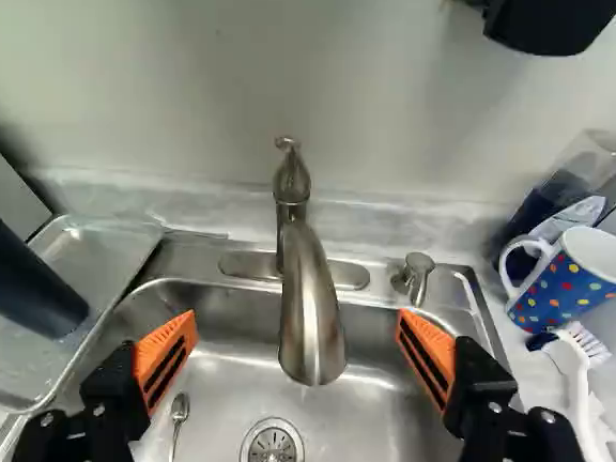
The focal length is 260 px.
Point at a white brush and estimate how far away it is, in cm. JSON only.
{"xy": [574, 394], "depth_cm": 30.0}
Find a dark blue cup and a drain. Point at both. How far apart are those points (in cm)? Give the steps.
Dark blue cup: pixel (9, 275), depth: about 28.2 cm
Drain: pixel (272, 457), depth: about 45.3 cm
Gap across the image: about 44.0 cm
Depth gap = 45.3 - 28.2 = 17.1 cm
Distance = sqrt(gap across the image^2 + depth gap^2) = sqrt(44.0^2 + 17.1^2) = 47.2 cm
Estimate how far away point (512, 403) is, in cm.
30.7
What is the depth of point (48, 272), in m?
0.33
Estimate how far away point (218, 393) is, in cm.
51.0
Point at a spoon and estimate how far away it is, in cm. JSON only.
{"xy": [175, 440], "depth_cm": 46.1}
